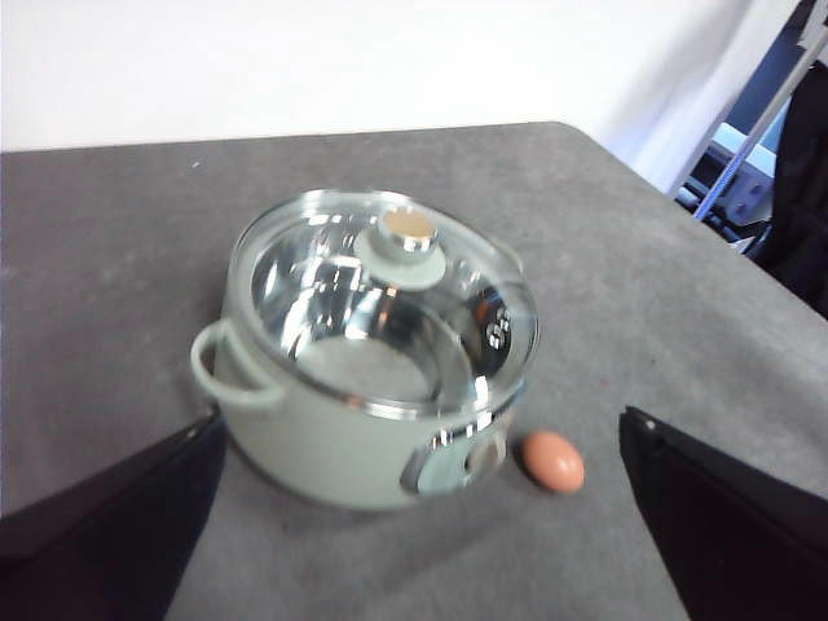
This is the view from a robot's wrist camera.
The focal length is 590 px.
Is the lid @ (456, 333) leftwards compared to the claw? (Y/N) N.
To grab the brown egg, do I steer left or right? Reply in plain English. Right, as far as I can tell.
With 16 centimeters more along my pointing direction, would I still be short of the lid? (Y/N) Y.
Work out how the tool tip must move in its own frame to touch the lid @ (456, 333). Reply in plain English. Move 3.1 centimeters right, 13.9 centimeters down and 39.1 centimeters forward.
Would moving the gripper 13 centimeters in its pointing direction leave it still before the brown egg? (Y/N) Y.
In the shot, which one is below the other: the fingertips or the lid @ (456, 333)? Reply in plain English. The fingertips appear below the lid @ (456, 333) in the shot.
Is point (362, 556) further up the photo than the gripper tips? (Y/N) N.
